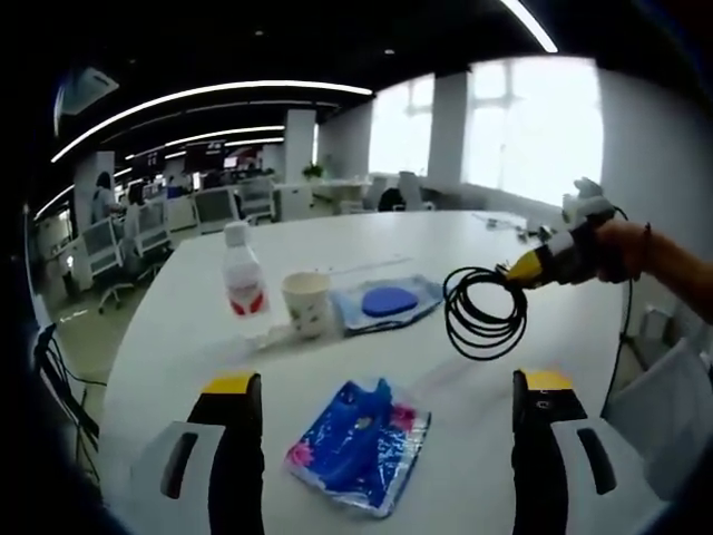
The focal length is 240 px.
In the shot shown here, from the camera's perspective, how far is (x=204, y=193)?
1508mm

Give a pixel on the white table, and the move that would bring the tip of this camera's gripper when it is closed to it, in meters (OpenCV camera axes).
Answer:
(367, 240), offset (-0.043, -0.165, 0.658)

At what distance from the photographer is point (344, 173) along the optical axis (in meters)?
5.225

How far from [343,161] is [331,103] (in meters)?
1.549

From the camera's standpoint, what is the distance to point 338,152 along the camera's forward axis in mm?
5439

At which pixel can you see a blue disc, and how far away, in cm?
(386,302), 41.5 cm

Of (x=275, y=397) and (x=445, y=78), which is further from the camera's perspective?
(x=445, y=78)

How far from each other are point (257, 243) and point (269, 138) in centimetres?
602.6

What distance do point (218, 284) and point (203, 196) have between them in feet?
5.615

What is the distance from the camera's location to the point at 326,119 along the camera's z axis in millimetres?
5630

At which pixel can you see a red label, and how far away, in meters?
[256, 303], 0.269 meters

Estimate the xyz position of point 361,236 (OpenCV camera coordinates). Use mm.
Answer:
(-66, -130, 809)

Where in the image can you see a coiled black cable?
[485, 313]

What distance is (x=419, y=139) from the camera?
324.8 centimetres

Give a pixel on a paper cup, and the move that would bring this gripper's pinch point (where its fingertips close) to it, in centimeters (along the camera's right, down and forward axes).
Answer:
(309, 304), offset (-9.3, -1.0, 18.0)

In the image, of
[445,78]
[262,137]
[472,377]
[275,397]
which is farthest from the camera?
[262,137]

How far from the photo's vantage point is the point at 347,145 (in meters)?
5.034

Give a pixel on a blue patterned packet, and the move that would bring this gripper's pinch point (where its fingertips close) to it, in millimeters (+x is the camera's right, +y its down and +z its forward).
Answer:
[359,443], offset (-17, 106, 54)

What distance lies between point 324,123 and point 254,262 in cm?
719.7

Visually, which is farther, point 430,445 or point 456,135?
point 456,135

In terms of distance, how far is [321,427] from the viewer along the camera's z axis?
19.9 centimetres

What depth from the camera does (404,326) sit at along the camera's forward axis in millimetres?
377

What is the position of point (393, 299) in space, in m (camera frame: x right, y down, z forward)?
(0.024, 0.045, 0.427)
